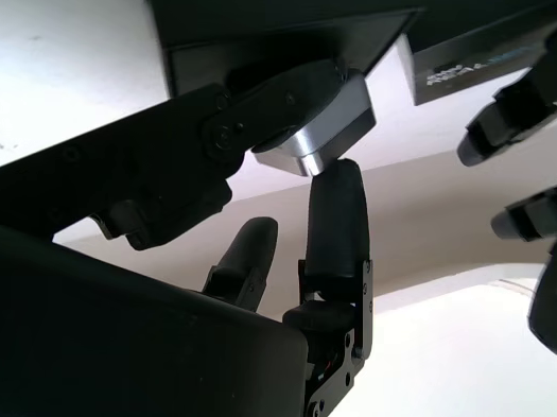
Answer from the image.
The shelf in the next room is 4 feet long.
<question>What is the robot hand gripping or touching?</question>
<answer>A silver metallic block-like object</answer>
<question>From this vantage point, how far off is the surface at (375, 0)?</question>
<answer>137 mm</answer>
<question>What's the range from the camera to the surface at (554, 298)?</question>
<answer>160 mm</answer>
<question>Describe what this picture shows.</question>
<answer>A black robotic hand with jointed fingers pinches a silver metallic object above a pale surface, with dark box-like items nearby.</answer>
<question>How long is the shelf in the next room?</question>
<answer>The shelf in the next room is 4 feet long.</answer>
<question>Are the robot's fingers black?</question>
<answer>Yes, they are black</answer>
